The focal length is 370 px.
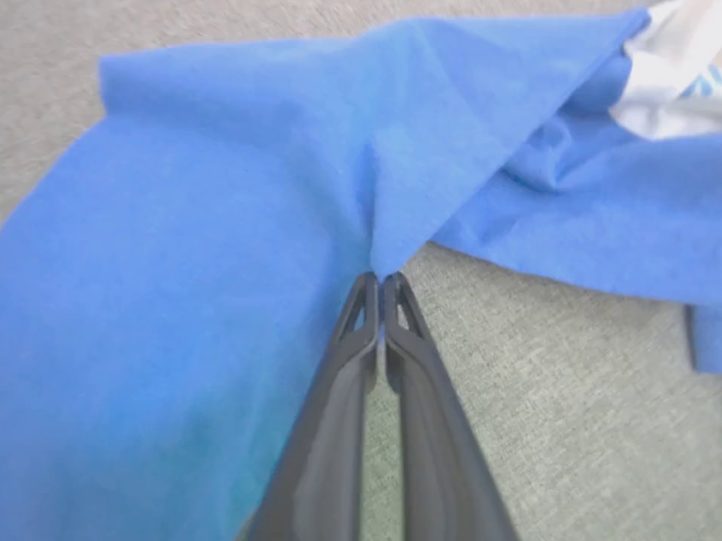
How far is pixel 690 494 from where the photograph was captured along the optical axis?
12.5 cm

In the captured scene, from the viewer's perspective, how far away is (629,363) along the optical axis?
0.127 metres

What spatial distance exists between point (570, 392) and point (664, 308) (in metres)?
0.052

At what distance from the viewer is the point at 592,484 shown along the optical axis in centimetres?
12.0

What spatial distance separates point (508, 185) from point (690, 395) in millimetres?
101

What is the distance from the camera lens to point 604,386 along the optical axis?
0.408 ft

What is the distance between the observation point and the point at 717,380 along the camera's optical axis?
0.430 ft

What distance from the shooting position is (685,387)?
0.128 metres

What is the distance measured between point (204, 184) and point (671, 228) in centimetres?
17.3

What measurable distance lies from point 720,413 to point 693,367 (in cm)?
2.0

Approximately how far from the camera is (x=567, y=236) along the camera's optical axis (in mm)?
130

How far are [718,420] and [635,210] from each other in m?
0.084

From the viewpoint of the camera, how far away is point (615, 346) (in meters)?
0.128

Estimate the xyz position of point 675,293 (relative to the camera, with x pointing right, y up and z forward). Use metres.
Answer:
(0.108, -0.008, 0.122)

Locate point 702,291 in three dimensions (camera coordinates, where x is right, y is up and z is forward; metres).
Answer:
(0.118, -0.008, 0.121)

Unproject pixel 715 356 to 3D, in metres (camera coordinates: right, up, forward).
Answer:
(0.132, -0.032, 0.130)

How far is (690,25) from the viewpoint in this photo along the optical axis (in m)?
0.132

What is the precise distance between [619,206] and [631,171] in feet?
0.044
